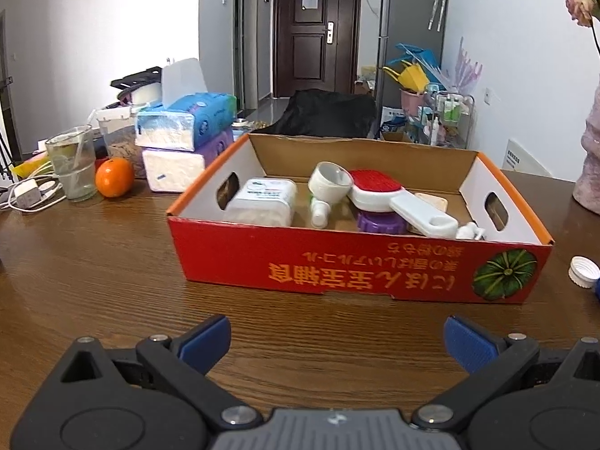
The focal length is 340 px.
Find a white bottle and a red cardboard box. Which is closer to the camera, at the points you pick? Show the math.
White bottle: at (262, 199), depth ≈ 32.8 cm
Red cardboard box: at (363, 269), depth ≈ 26.2 cm
Depths: 26.2 < 32.8
Closer to the camera: red cardboard box
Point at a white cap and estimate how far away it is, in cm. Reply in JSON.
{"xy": [585, 271], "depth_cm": 30.0}
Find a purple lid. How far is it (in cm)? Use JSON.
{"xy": [378, 221], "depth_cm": 35.3}
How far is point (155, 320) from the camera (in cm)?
24.6
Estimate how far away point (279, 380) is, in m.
0.213
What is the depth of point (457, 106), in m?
1.691
